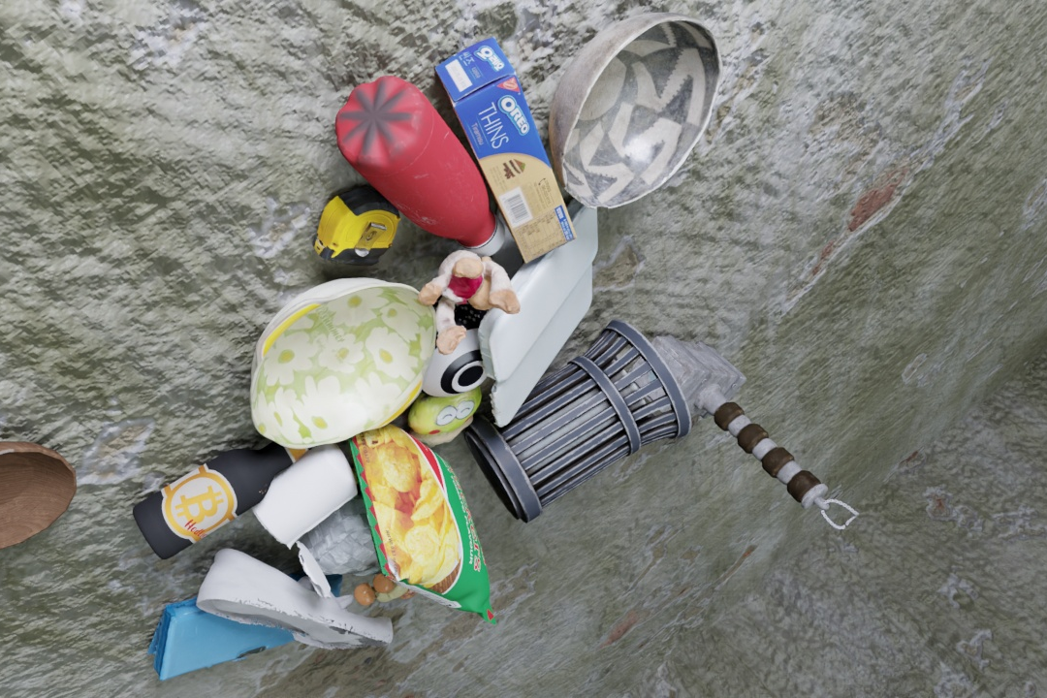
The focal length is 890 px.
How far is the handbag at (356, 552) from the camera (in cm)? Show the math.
Edge pixels: (351, 501), (405, 599)
Real size parallel to the image plane ≈ 13.0 cm
Size in the image = √((405 - 351)² + (599 - 501)²) = 112 px
Distance from the camera = focal length · real size / size in the image = 890 · 13.0 / 112 = 103.3 cm
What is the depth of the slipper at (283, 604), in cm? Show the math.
Edge pixels: (205, 576), (392, 638)
Real size parallel to the image plane ≈ 22.2 cm
Size in the image = √((392 - 205)² + (638 - 576)²) = 197 px
Distance from the camera = focal length · real size / size in the image = 890 · 22.2 / 197 = 100.3 cm
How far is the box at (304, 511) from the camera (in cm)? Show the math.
Edge pixels: (255, 505), (331, 597)
Real size parallel to the image plane ≈ 12.2 cm
Size in the image = √((331 - 255)² + (597 - 505)²) = 119 px
Distance from the camera = focal length · real size / size in the image = 890 · 12.2 / 119 = 91.2 cm
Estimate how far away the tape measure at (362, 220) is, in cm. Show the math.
Edge pixels: (318, 224), (398, 224)
Real size parallel to the image plane ≈ 6.7 cm
Size in the image = 398 - 318 = 80 px
Distance from the camera = focal length · real size / size in the image = 890 · 6.7 / 80 = 74.5 cm
